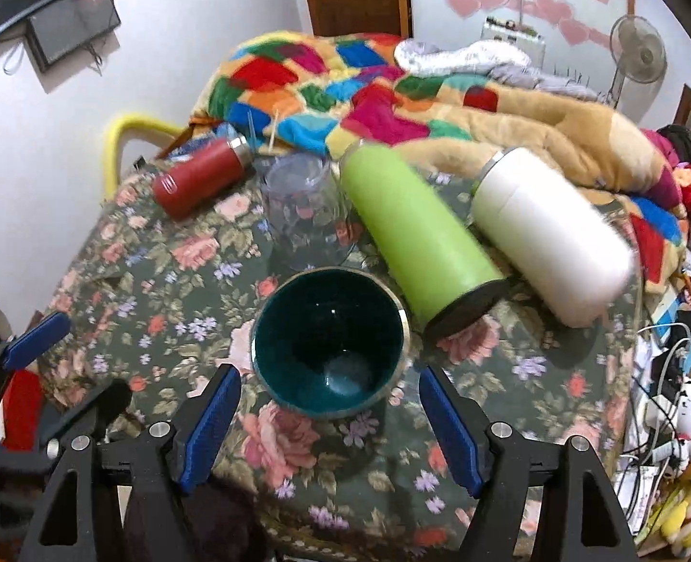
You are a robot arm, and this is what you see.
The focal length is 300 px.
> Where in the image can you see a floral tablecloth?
(168, 285)
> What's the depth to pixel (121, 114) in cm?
In this image, the depth of pixel (121, 114) is roughly 89.3 centimetres.
